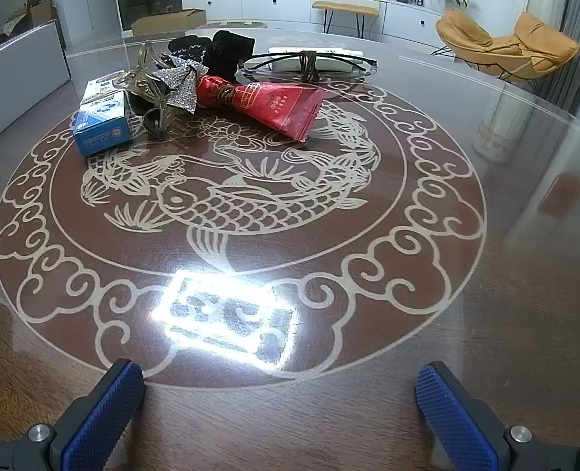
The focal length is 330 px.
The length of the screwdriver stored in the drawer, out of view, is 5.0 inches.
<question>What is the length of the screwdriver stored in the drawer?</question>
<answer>The screwdriver is 5.0 inches long.</answer>
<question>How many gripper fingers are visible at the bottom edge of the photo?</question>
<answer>Two gripper fingers are visible.</answer>
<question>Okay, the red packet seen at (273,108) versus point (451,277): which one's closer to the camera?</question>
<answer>point (451,277)</answer>
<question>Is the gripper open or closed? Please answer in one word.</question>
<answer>Open</answer>
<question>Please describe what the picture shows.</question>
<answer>The picture shows a shiny table with a round brown panel bearing pale fish and scroll designs, on which several small items are gathered near the far side, with a tan chair in the background.</answer>
